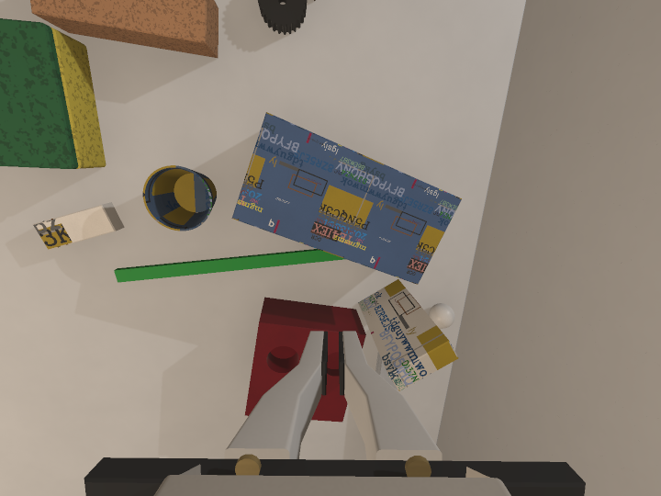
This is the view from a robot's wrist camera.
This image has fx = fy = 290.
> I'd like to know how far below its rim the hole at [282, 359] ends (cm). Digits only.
2
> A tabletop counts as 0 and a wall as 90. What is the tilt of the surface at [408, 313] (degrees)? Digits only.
90
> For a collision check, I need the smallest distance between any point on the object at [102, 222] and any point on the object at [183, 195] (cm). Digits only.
5
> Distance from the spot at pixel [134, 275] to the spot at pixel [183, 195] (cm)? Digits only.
9
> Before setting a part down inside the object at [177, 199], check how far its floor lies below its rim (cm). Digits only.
4
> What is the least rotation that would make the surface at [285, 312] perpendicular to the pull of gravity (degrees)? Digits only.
90
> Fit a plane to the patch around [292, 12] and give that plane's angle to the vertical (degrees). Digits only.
90
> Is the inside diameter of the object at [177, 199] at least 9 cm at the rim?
No
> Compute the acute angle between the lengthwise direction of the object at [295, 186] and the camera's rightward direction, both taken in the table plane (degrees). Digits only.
22
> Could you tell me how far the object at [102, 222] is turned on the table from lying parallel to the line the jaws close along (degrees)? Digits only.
15
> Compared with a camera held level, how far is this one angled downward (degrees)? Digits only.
72
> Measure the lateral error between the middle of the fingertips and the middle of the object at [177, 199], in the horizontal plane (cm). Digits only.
12
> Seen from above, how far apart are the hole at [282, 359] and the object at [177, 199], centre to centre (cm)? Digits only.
16
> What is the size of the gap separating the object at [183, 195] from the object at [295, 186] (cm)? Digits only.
2
